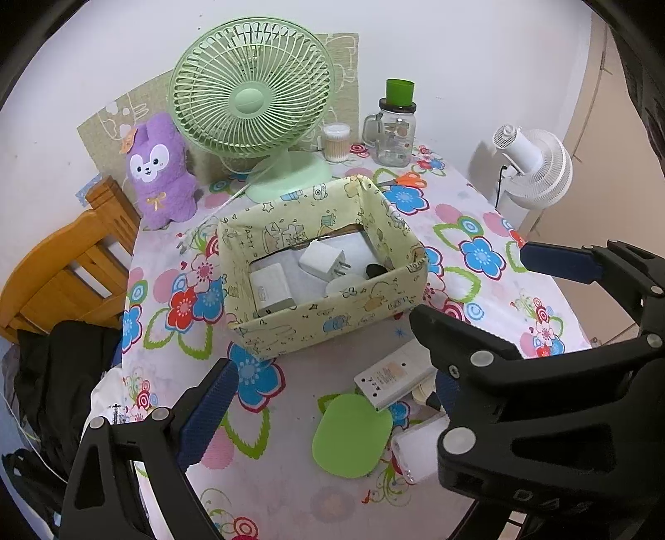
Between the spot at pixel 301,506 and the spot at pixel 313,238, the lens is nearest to the spot at pixel 301,506.
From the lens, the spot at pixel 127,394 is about 10.0 inches away.
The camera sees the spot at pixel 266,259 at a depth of 13.7 inches.
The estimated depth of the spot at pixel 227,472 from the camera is 8.4 inches.
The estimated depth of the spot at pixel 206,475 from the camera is 8.3 inches.
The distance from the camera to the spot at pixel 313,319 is 8.9 inches.
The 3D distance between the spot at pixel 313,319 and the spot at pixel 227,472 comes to 8.1 inches.
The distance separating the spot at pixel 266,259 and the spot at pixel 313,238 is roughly 2.9 inches.
